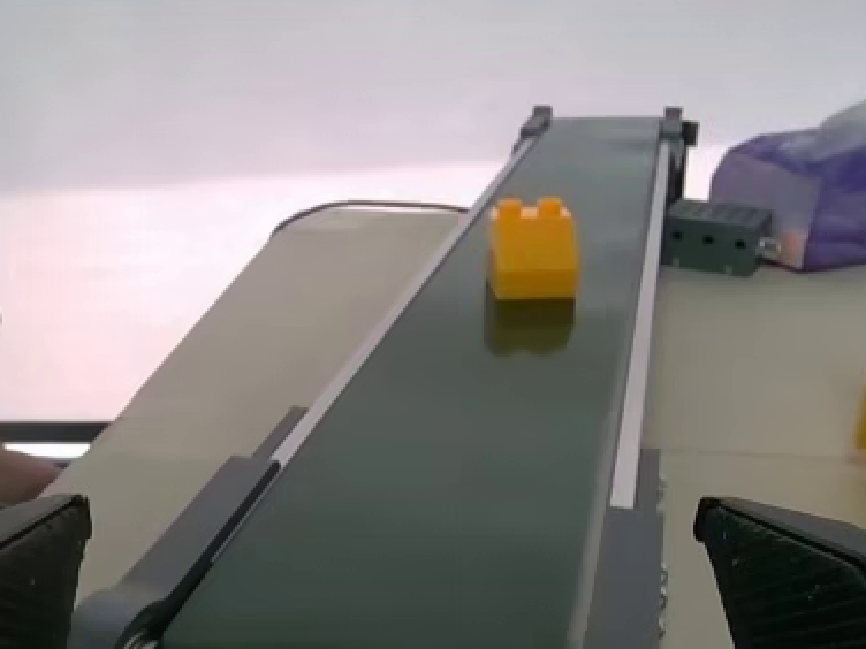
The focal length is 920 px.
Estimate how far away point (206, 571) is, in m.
0.204
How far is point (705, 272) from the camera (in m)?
0.572
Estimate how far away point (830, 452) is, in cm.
37.7
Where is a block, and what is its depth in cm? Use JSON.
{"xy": [535, 249], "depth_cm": 34.4}
